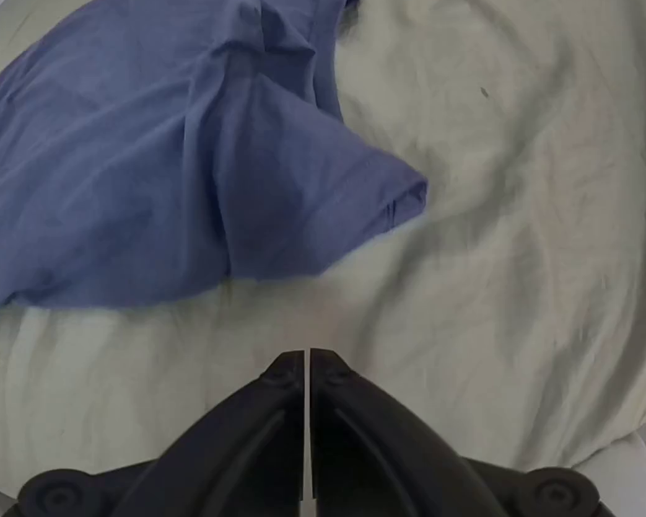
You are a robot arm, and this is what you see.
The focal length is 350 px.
Operator: So how far away from us is the surface at (599, 253) in this picture?
Robot: about 12.8cm
Operator: Which one is less deep in the scene, the surface at (502, 69) or the surface at (184, 36)?
Robot: the surface at (502, 69)
Operator: What's farther from the viewpoint: the surface at (494, 426) or the surface at (463, 211)?
Robot: the surface at (463, 211)
Operator: checking depth order, the surface at (254, 486) or the surface at (254, 244) nearer the camera?
Robot: the surface at (254, 486)
Operator: What distance separates the surface at (254, 244) from the surface at (254, 486)?
Robot: about 11.1cm
Operator: The surface at (463, 211) is how far from the surface at (494, 426)?
Robot: about 9.2cm
